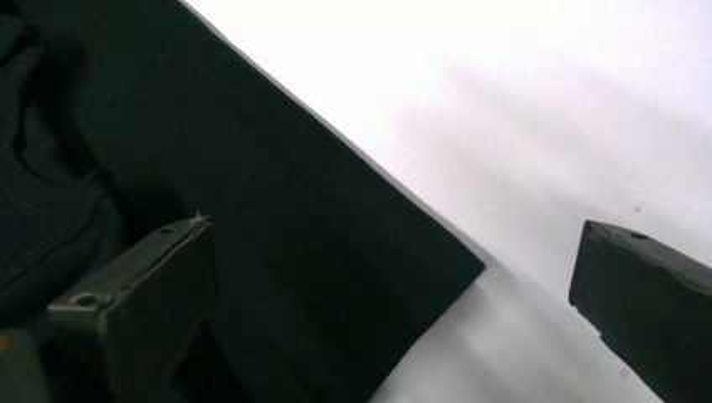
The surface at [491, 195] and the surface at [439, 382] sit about 6.4 centimetres from each other.
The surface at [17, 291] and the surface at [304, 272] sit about 10.2 centimetres from each other.
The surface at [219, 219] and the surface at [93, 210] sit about 4.4 centimetres from each other.
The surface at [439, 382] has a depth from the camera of 11.3 centimetres.
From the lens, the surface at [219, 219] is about 14.7 centimetres away.
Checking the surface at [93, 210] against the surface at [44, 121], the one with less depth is the surface at [93, 210].
